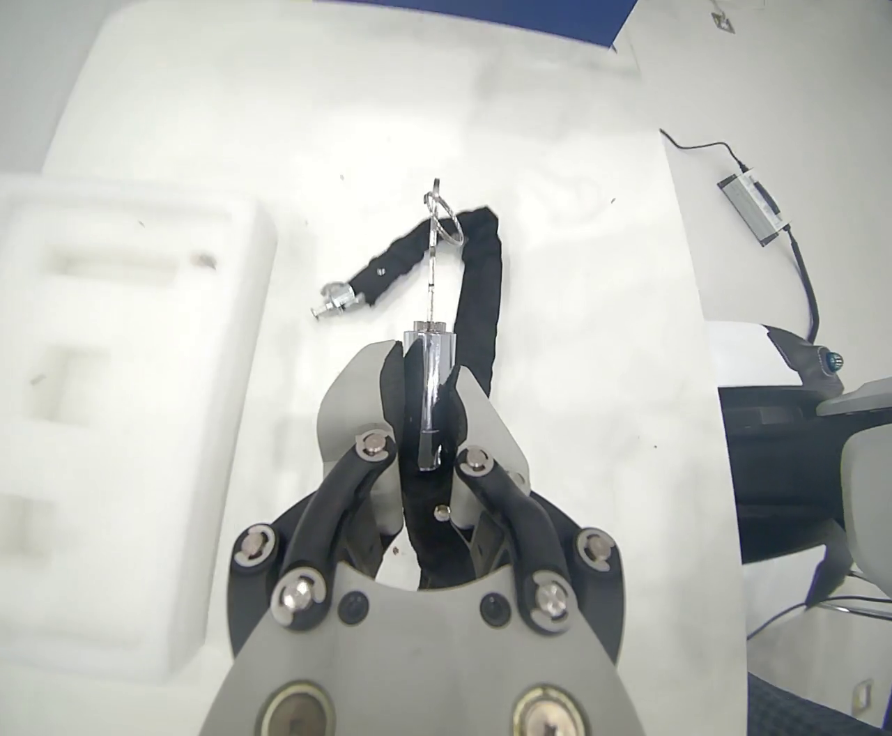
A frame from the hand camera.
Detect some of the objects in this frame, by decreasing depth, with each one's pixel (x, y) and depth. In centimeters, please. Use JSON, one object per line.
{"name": "silver power adapter", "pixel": [760, 212], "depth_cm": 112.8}
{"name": "white foam block", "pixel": [130, 314], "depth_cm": 20.7}

